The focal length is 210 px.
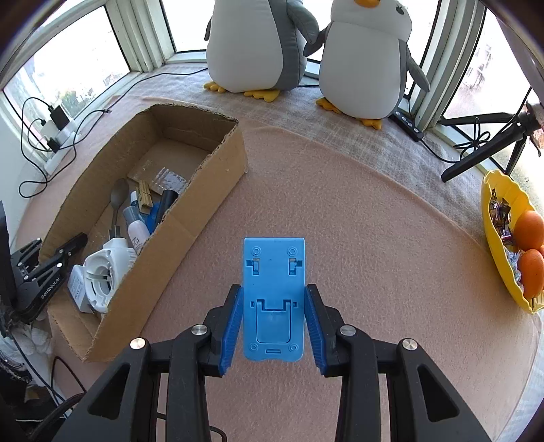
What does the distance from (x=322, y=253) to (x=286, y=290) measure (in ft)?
0.271

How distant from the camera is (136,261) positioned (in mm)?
123

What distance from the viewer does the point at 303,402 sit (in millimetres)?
139

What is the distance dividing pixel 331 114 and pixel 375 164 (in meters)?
0.107

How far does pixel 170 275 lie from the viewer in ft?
0.579

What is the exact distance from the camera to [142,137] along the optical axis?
226mm

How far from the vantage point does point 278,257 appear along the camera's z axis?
0.396 ft

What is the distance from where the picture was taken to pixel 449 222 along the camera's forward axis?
0.192 meters

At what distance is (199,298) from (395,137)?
330mm

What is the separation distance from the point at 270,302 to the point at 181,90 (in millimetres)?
435

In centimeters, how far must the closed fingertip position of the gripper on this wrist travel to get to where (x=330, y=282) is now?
6.9

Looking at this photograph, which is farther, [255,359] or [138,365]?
[255,359]

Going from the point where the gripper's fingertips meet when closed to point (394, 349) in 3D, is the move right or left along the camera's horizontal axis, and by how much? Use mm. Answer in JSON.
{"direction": "right", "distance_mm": 48}

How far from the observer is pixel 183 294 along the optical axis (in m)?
0.178

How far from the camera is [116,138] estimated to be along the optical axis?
19.0 centimetres

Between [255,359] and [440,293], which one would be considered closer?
[255,359]

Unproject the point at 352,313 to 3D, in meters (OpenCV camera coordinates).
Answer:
(0.070, 0.068, 0.166)

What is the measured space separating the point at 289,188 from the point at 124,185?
0.205m

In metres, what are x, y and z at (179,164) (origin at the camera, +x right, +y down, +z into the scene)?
(-0.115, -0.089, 0.229)

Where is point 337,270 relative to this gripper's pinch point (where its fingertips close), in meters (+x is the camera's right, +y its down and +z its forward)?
(0.057, -0.006, 0.052)

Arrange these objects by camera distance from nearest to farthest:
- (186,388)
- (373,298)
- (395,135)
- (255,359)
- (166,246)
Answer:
1. (186,388)
2. (255,359)
3. (166,246)
4. (373,298)
5. (395,135)

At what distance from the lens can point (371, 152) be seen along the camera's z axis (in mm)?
235

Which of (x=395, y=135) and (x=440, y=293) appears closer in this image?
(x=440, y=293)

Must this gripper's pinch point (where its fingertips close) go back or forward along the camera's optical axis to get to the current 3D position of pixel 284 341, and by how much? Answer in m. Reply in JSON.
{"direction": "back", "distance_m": 0.019}

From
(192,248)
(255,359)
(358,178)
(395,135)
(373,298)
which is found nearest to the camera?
(255,359)

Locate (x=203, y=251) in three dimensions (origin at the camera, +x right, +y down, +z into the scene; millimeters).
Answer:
(-67, 14, 193)
